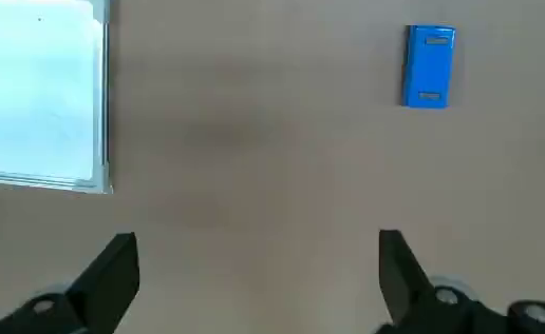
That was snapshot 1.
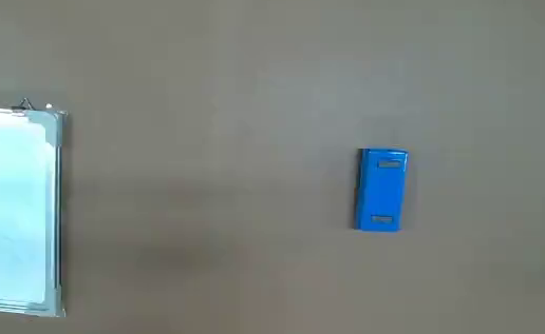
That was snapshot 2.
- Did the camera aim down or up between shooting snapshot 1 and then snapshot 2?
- up
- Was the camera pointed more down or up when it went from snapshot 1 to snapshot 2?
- up
